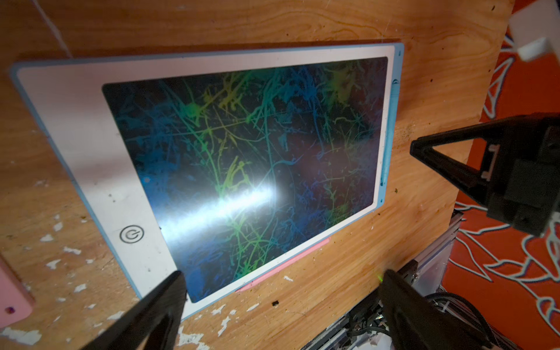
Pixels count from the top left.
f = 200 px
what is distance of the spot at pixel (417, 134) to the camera 279 mm
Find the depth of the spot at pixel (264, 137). 157 mm
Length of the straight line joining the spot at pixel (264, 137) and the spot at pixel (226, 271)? 118 mm
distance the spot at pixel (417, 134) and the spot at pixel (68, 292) 382 mm
